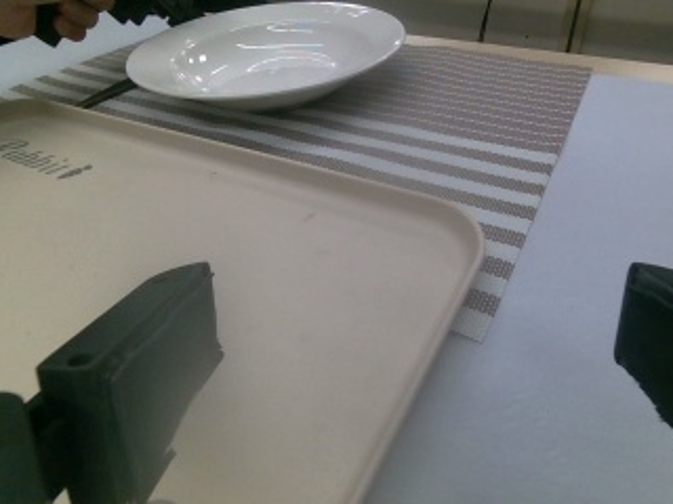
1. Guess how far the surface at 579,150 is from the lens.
I'd say 264mm.
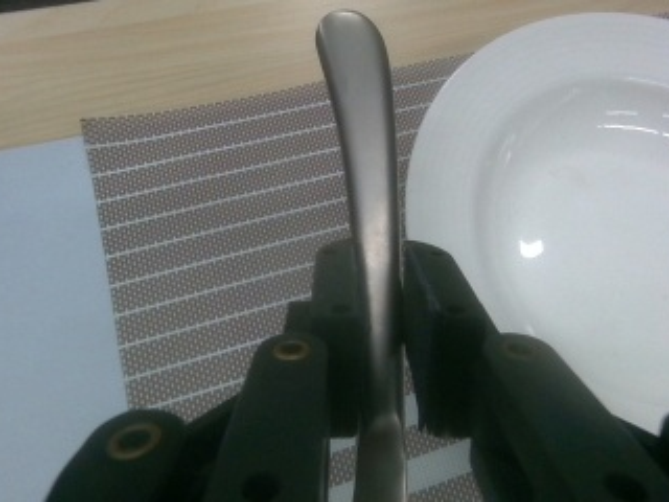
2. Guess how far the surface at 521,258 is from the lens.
I'd say 195mm.
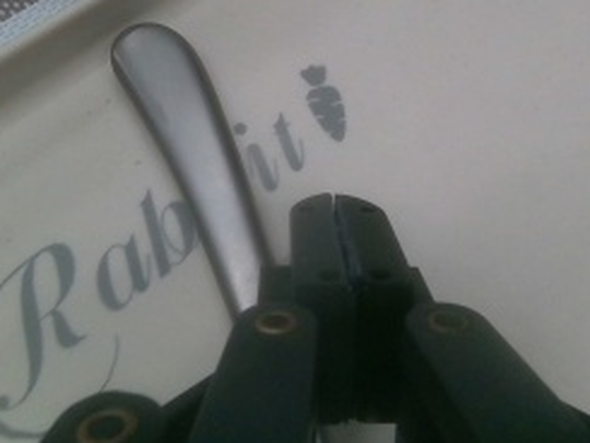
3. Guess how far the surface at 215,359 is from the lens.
I'd say 107mm.
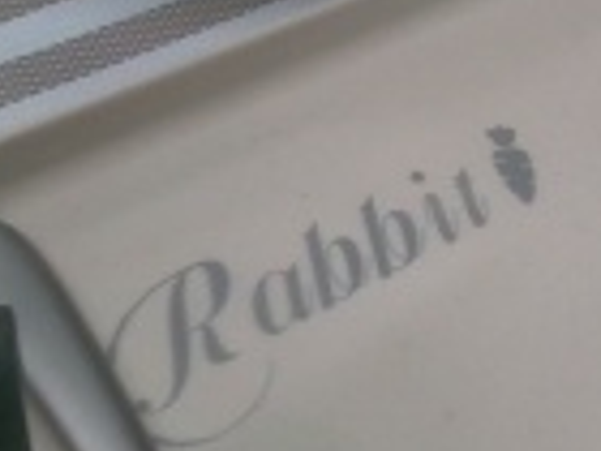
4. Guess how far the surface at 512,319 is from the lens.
I'd say 177mm.
